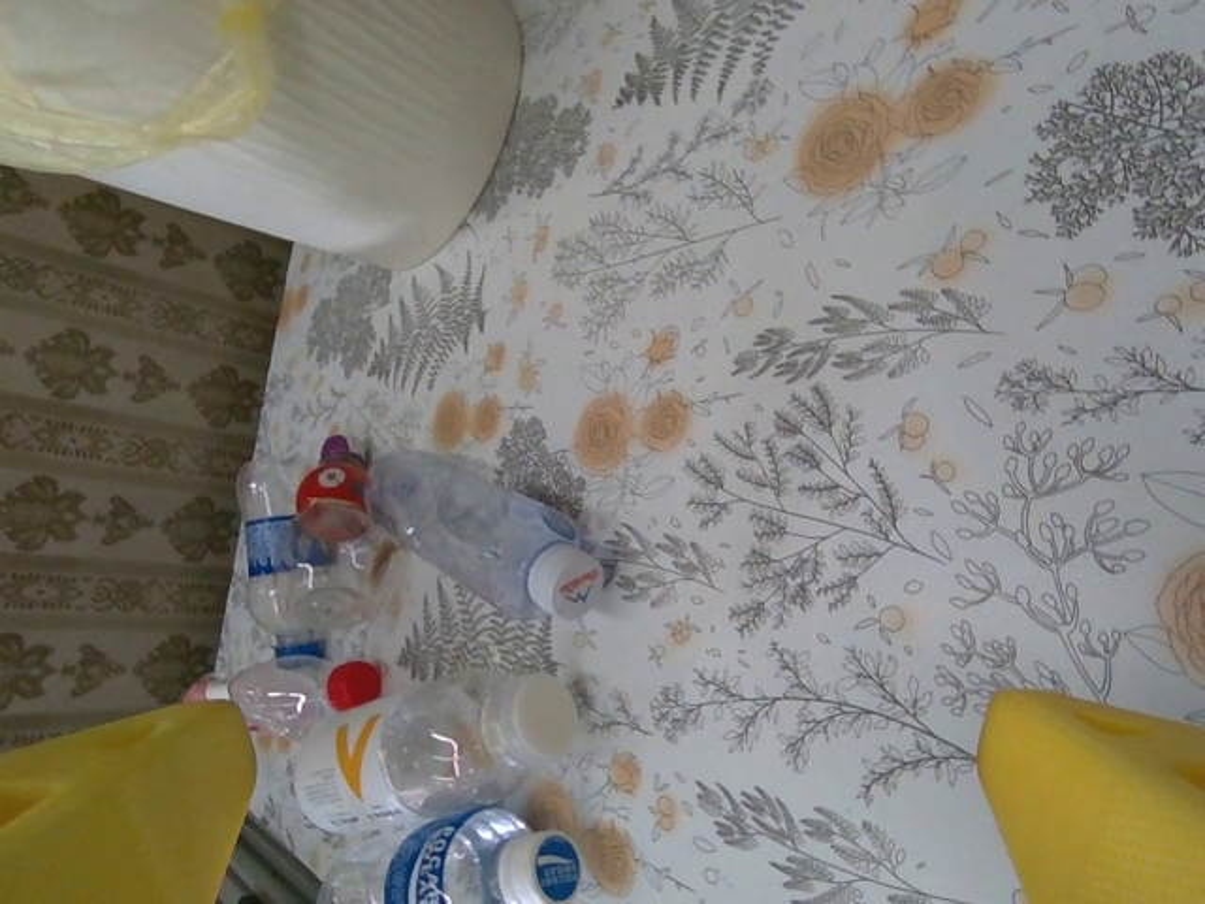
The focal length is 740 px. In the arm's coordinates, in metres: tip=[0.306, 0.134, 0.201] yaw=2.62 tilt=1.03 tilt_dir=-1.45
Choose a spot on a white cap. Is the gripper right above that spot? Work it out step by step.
White cap: pixel (567, 575)
Going straight down, the gripper lands at: (1052, 699)
Gap right in the picture ≈ -0.175 m
Gap up in the picture ≈ 0.055 m
Picture right, in the arm's axes = (cos(yaw), sin(yaw)) = (cos(2.62), sin(2.62)) = (-0.867, 0.498)
Picture up, in the arm's axes = (-sin(yaw), cos(yaw)) = (-0.498, -0.867)
Move = gap right × picture right + gap up × picture up = -0.175 × (-0.867, 0.498) + 0.055 × (-0.498, -0.867) = (0.124, -0.135) m
New position = tip + move = (0.306, 0.134) + (0.124, -0.135) = (0.430, -0.001) m
Distance to move = √(0.124² + (-0.135)²) = 0.183 m
Lined up (within 0.02 m)? 0.183 ≥ 0.02, so no
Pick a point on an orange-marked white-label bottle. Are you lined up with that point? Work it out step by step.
Orange-marked white-label bottle: pixel (341, 782)
Going straight down, the gripper lands at: (1052, 699)
Gap right in the picture ≈ -0.315 m
Gap up in the picture ≈ -0.037 m
Picture right, in the arm's axes = (cos(yaw), sin(yaw)) = (cos(2.62), sin(2.62)) = (-0.867, 0.498)
Picture up, in the arm's axes = (-sin(yaw), cos(yaw)) = (-0.498, -0.867)
Move = gap right × picture right + gap up × picture up = -0.315 × (-0.867, 0.498) + (-0.037) × (-0.498, -0.867) = (0.292, -0.125) m
New position = tip + move = (0.306, 0.134) + (0.292, -0.125) = (0.598, 0.009) m
Distance to move = √(0.292² + (-0.125)²) = 0.318 m
Lined up (within 0.02 m)? 0.318 ≥ 0.02, so no
